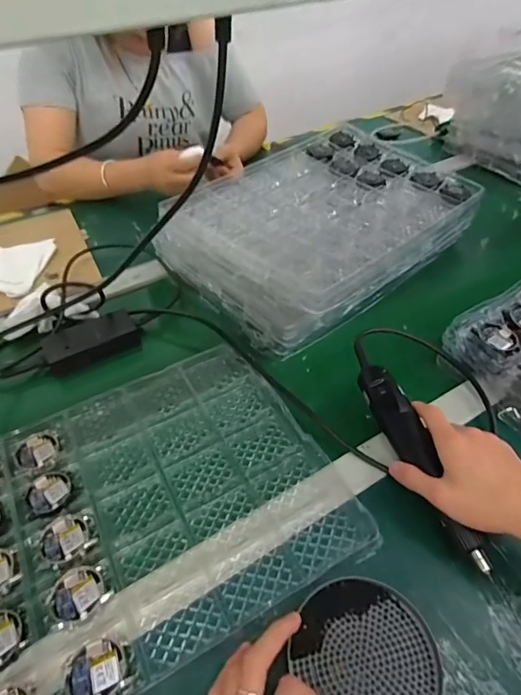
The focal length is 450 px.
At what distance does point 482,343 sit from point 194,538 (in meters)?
0.382

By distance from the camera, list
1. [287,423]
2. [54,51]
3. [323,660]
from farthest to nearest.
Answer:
[54,51]
[287,423]
[323,660]

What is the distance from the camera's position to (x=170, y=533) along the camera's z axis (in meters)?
0.427

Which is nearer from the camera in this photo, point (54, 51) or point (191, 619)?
point (191, 619)

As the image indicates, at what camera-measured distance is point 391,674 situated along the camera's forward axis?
1.125 feet

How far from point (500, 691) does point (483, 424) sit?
0.823ft

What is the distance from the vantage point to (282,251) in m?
0.575

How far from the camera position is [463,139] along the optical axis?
97.0 cm

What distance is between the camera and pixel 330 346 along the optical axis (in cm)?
72.6

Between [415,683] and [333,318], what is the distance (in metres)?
0.365

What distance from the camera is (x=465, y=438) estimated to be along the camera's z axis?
1.333 feet

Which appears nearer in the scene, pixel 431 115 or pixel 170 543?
pixel 170 543

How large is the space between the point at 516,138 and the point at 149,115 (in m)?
0.730

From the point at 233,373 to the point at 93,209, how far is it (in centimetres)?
53.0

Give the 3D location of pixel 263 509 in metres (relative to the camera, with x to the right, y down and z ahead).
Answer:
(0.003, 0.158, 0.436)

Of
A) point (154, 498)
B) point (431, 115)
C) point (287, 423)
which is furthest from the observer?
point (431, 115)

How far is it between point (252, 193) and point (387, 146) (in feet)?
1.023

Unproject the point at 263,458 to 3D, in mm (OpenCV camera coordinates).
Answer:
(3, 119, 481)

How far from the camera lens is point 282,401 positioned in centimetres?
52.5

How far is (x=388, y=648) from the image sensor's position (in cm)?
35.4

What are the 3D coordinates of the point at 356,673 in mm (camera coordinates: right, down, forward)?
(74, 251, 343)

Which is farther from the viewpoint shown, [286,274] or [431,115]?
[431,115]

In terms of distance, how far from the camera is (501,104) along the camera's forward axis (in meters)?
0.865
